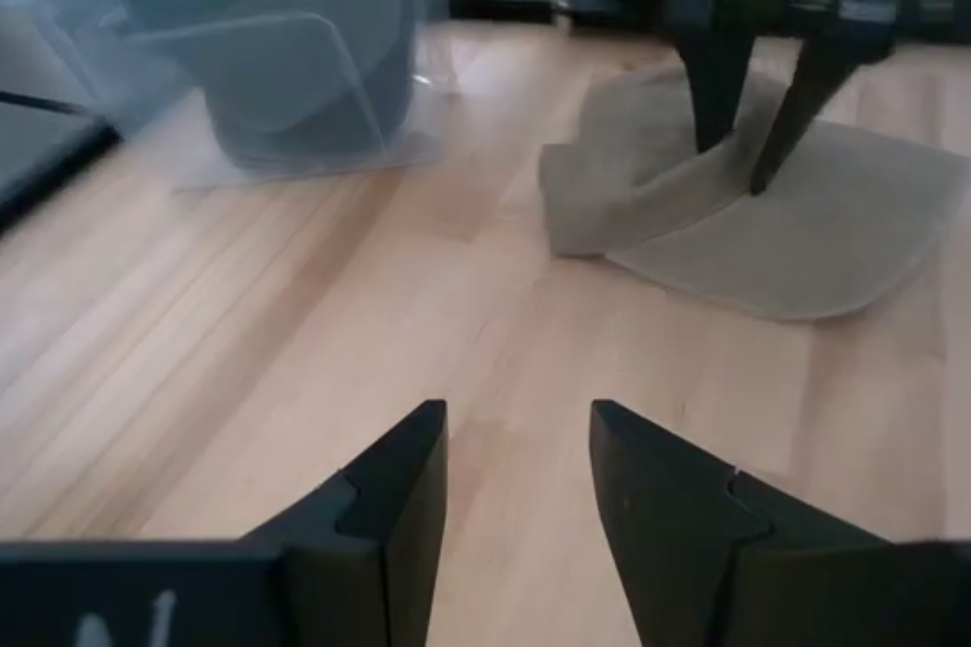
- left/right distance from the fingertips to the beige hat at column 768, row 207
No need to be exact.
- The lateral offset of the beige hat at column 768, row 207 from the gripper fingertips is 15 centimetres right.
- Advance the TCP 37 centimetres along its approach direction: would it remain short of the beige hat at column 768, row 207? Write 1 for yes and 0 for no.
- 0
